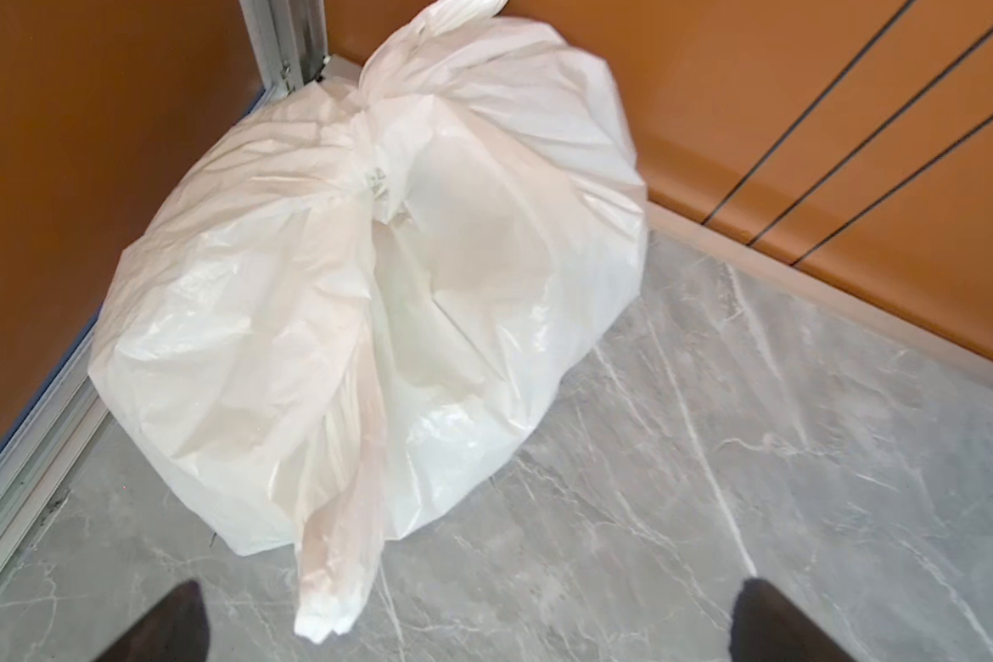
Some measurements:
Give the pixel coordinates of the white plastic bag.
(385, 317)

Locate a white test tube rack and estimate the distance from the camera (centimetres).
no white test tube rack in this image

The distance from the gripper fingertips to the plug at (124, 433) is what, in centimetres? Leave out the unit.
no plug visible

